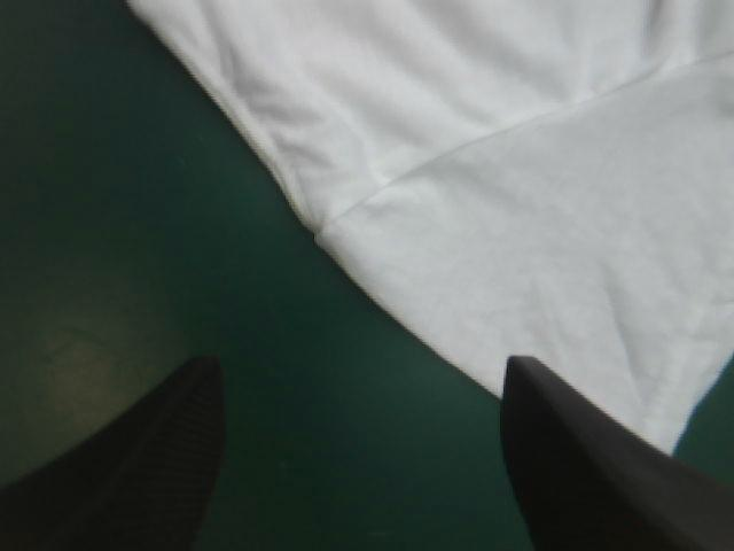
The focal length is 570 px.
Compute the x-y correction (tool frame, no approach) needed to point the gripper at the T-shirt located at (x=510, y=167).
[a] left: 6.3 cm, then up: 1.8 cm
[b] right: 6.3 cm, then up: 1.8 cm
b
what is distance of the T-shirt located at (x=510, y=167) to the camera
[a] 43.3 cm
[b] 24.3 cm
b
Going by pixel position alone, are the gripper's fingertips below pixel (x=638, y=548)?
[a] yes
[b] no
b
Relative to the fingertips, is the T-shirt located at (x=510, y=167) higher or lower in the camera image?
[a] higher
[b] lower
a
